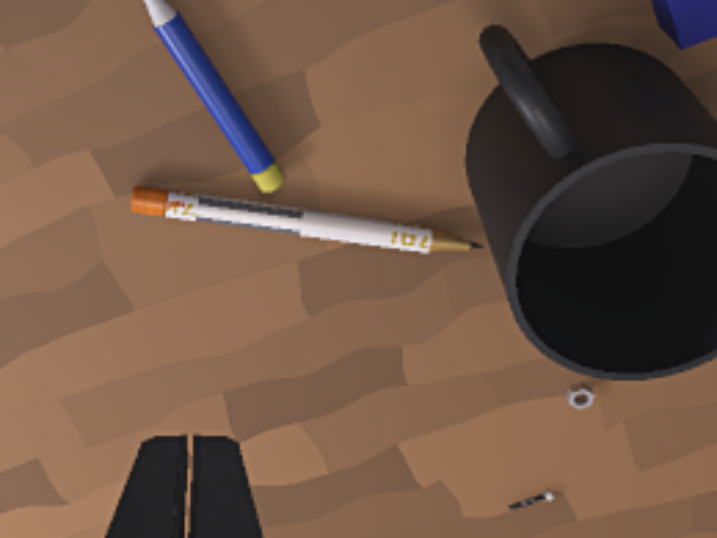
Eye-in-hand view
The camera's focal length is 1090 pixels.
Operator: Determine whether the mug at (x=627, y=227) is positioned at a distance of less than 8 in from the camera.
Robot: no
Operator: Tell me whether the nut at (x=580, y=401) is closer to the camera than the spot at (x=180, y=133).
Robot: no
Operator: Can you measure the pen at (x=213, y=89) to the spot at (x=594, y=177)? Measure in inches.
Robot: 6 in
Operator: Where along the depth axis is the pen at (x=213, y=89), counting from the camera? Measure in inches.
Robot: 15 in
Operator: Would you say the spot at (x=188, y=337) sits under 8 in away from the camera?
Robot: no
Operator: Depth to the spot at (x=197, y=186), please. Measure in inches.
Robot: 17 in
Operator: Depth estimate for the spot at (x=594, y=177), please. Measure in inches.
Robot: 17 in
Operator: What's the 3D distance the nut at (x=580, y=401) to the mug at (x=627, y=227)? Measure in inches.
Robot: 3 in
